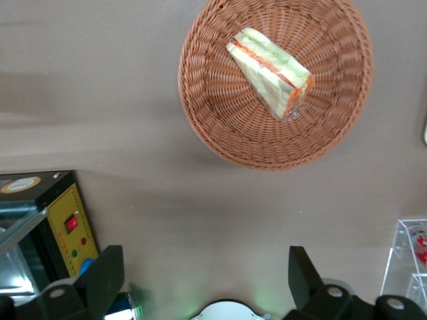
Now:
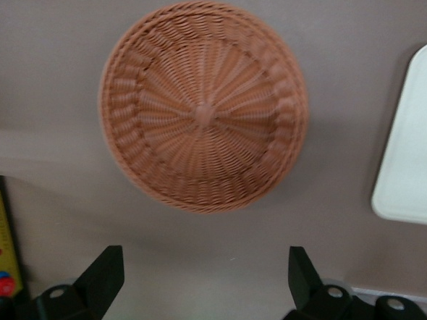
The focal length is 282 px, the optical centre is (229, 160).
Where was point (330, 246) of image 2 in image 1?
[388, 185]
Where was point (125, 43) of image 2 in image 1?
[202, 19]
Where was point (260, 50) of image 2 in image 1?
[322, 11]
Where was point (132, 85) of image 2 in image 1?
[203, 61]
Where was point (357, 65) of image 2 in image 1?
[408, 14]
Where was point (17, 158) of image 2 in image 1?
[87, 150]
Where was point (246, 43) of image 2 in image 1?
[307, 7]
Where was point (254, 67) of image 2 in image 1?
[315, 29]
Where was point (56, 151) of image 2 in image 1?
[126, 137]
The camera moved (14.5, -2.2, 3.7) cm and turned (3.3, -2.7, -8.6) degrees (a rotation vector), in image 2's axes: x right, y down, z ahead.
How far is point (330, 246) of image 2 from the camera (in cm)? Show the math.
In image 1: (388, 185)
Lens distortion: small
With the camera's turn undone = (388, 185) rotated by (-3.3, 2.7, 8.6) degrees = (401, 228)
Disparity in x = 401 - 330 = 71 px
Pixels from centre = 401 - 229 = 172 px
Depth = (focal length * move right - pixels from centre * move ahead) / disparity = (282 * 14.5 - 172 * 3.7) / 71 = (4089 - 636.4) / 71 = 3452.6 / 71 = 48.6 cm
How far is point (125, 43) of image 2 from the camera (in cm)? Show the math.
In image 1: (202, 19)
Lens distortion: small
With the camera's turn undone = (202, 19) rotated by (-3.3, 2.7, 8.6) degrees = (235, 38)
Disparity in x = 235 - 125 = 110 px
Pixels from centre = 235 - 229 = 6 px
Depth = (focal length * move right - pixels from centre * move ahead) / disparity = (282 * 14.5 - 6 * 3.7) / 110 = (4089 - 22.2) / 110 = 4066.8 / 110 = 37.0 cm
